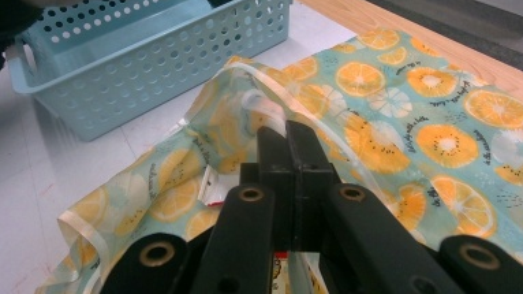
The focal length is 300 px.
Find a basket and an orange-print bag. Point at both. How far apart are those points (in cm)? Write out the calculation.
Basket: pixel (137, 62), depth ≈ 27.6 cm
Orange-print bag: pixel (404, 103), depth ≈ 28.9 cm
Offset in the image plane ≈ 25.9 cm
Depth offset = 28.9 - 27.6 = 1.3 cm
Straight-line distance = sqrt(offset in the image plane^2 + depth offset^2) = sqrt(25.9^2 + 1.3^2) = 25.9 cm
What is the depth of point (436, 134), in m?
0.263
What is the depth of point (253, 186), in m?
0.078
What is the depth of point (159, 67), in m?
0.293
